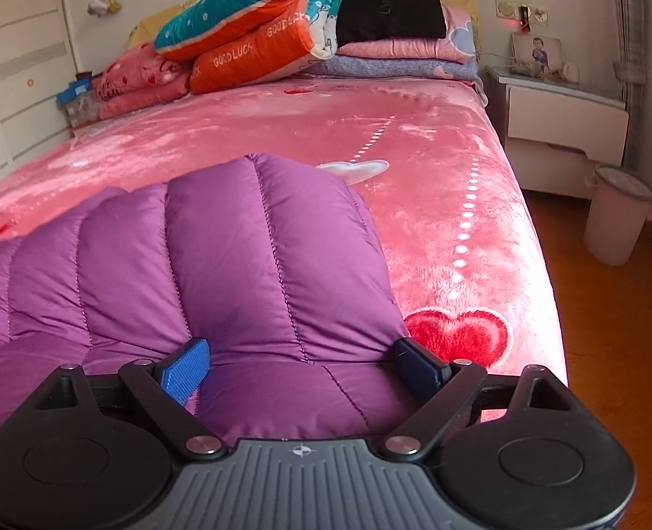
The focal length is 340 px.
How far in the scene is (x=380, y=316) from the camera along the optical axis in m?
0.141

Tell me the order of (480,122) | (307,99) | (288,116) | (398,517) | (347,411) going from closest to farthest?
(398,517)
(347,411)
(480,122)
(288,116)
(307,99)

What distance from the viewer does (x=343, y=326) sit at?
0.452ft

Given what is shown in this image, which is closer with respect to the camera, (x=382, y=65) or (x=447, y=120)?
(x=447, y=120)

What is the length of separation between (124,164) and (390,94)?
591 mm

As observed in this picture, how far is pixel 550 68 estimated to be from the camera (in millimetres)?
1023

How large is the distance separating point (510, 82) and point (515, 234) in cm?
97.5

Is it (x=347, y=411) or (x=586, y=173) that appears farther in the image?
(x=586, y=173)

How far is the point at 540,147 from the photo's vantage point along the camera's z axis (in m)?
0.946

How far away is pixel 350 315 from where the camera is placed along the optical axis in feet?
0.455

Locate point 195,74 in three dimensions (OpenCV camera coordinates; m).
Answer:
(-0.482, -0.719, 1.074)

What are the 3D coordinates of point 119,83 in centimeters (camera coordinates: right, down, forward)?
(-90.8, -81.6, 115.9)

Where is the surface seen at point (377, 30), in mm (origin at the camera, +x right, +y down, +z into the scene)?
(173, -730, 877)

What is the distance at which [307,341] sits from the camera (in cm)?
13.6

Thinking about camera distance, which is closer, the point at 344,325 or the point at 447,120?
the point at 344,325

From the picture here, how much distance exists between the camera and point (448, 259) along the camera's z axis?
209 millimetres

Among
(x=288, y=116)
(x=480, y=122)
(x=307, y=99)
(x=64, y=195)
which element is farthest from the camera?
(x=307, y=99)

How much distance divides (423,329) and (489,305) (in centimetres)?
4.5

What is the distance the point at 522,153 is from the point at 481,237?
1.014 metres

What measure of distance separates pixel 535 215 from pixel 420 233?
106.3cm

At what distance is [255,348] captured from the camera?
0.444ft

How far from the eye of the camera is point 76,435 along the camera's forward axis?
1.85 inches

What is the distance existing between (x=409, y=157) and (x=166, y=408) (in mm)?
361
